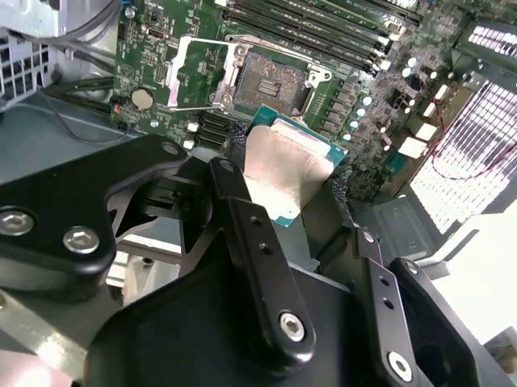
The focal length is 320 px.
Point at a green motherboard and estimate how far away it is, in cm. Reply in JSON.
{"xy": [350, 68], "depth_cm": 29.4}
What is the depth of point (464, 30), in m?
0.27
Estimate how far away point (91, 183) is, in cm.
7.5
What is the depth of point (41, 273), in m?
0.06
